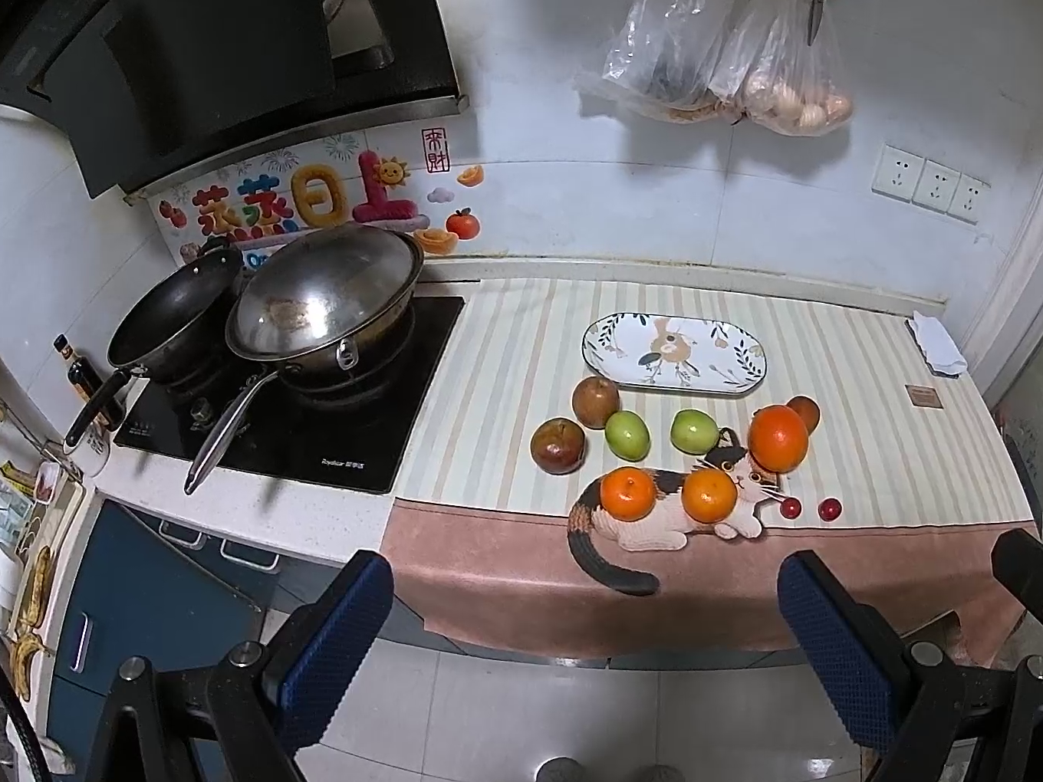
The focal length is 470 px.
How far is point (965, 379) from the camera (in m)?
0.692
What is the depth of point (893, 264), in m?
0.736
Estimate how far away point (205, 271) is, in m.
0.730
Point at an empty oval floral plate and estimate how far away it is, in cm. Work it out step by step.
Position in the image: (672, 353)
Endpoints: (580, 346), (767, 363)
Apparent span = sqrt((767 - 580)**2 + (363 - 346)**2) = 188 px
Actual span ~ 28.7 cm
Depth = focal length * actual span / apparent span = 470 * 28.7 / 188 = 71.8 cm
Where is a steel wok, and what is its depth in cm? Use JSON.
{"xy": [326, 301], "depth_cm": 53.3}
